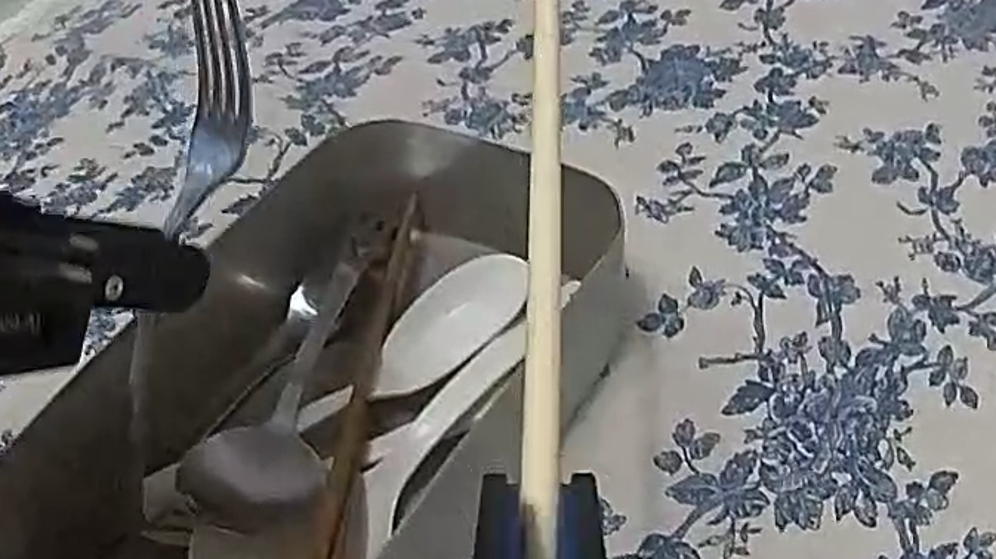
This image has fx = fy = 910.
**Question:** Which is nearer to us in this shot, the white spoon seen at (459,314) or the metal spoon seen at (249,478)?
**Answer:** The metal spoon.

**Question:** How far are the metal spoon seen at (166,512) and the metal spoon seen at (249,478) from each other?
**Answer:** 5.1 cm.

